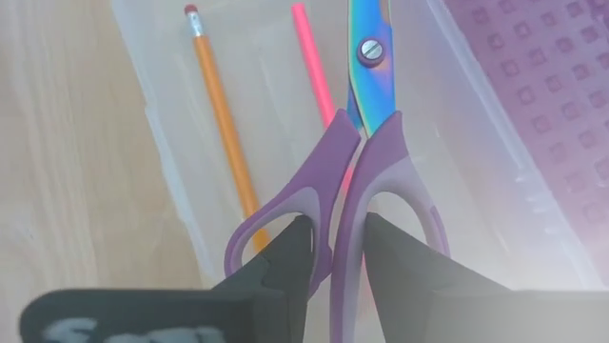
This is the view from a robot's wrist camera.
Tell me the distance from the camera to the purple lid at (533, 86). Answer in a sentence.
It's 16.4 cm away.

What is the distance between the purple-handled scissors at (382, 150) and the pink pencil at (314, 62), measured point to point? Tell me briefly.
approx 8.6 cm

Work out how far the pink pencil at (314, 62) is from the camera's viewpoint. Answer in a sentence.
The pink pencil at (314, 62) sits about 16.4 cm away.

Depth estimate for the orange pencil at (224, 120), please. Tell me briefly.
15.8 cm, roughly.

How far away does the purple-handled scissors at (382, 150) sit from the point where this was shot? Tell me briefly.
Roughly 9.8 cm.

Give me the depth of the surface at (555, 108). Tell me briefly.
Somewhere near 16.2 cm.

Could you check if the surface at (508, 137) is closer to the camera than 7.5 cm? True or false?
False.

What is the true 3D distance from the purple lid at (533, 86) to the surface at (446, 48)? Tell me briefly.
About 5.0 cm, straight-line.

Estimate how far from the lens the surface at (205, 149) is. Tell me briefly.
Maybe 16.0 cm.

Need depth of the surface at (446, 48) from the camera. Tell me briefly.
Looks like 16.8 cm.

